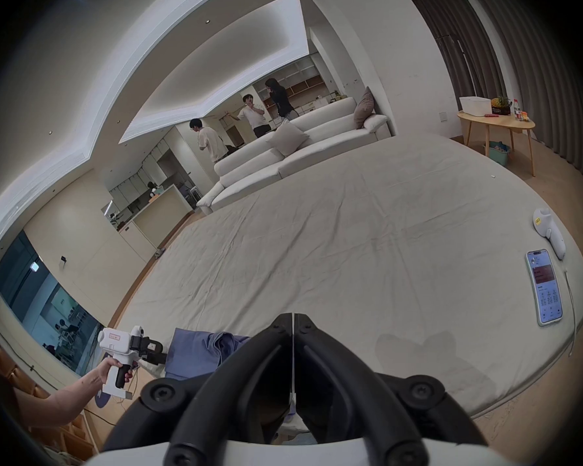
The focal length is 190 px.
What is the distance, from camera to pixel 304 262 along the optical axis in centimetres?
46.5

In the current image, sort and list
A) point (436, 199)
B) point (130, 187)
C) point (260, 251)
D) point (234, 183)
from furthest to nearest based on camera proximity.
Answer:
point (130, 187), point (234, 183), point (260, 251), point (436, 199)

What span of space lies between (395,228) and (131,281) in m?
3.887

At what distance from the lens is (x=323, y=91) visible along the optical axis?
14.561 ft

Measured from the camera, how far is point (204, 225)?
120.2cm

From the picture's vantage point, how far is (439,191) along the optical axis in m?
0.404

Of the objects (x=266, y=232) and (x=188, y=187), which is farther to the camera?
(x=188, y=187)

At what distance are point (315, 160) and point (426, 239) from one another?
5.784 feet

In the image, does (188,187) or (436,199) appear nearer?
(436,199)

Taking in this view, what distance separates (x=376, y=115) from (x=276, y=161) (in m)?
1.429

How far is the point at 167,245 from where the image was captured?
345.8 centimetres

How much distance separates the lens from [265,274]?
49.5 cm

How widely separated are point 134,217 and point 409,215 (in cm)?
441.2

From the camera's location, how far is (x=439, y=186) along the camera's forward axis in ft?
1.363

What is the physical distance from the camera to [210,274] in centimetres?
63.4

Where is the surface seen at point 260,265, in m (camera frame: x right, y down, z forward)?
(-0.092, 0.095, 0.541)

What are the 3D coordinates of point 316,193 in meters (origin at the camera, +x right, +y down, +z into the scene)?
(0.100, -0.159, 0.738)

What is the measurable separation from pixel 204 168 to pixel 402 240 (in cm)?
551.5

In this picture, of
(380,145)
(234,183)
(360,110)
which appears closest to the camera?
(380,145)

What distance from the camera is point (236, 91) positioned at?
4470 millimetres

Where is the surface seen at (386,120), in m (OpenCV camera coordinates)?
(0.944, -1.124, 1.474)

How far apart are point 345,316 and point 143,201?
752.2 centimetres

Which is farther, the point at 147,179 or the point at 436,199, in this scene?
the point at 147,179
